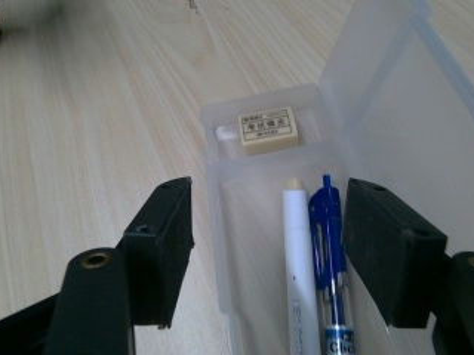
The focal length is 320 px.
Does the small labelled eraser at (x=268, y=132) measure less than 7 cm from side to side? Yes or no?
yes
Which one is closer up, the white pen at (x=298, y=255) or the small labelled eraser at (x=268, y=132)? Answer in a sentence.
The white pen is nearer the lens.
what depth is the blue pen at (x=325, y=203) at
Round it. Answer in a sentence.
Its depth is about 16 cm.
